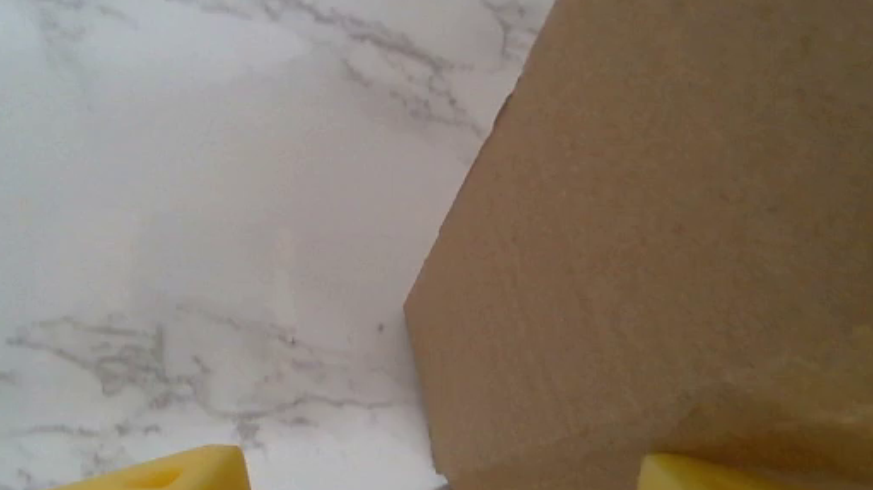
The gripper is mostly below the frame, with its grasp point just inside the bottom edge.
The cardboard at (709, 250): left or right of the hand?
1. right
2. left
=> 1
